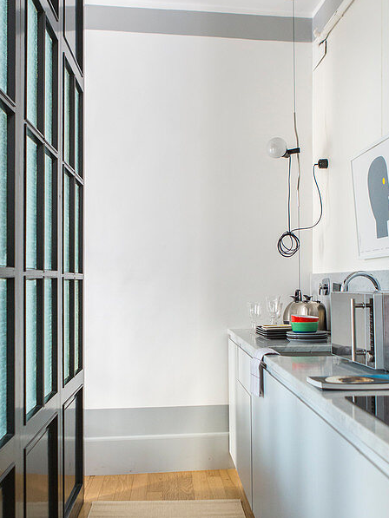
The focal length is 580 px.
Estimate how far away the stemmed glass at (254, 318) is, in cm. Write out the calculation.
Edges: (254, 302), (254, 330)
Actual size ≈ 15.5 cm
Apparent size = 330 - 302 = 28 px
Depth = focal length · actual size / apparent size = 580 · 15.5 / 28 = 321.1 cm
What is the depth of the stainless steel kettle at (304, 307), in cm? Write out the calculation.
Edges: (282, 315), (326, 315)
Actual size ≈ 23.3 cm
Apparent size = 326 - 282 = 44 px
Depth = focal length · actual size / apparent size = 580 · 23.3 / 44 = 307.1 cm
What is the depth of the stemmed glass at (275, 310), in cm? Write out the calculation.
Edges: (273, 296), (276, 324)
Actual size ≈ 15.5 cm
Apparent size = √((276 - 273)² + (324 - 296)²) = 28 px
Depth = focal length · actual size / apparent size = 580 · 15.5 / 28 = 321.1 cm
